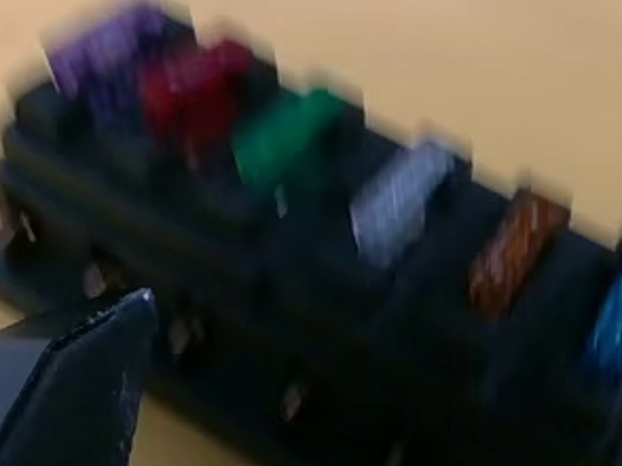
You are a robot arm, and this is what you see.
Poking the red fuse at pixel x=189, y=102 so it moves away from the image's vertical centre line: right or left side? right
Looking at this photo directly, which side of the picture is the red fuse at pixel x=189, y=102 on, right or left? left
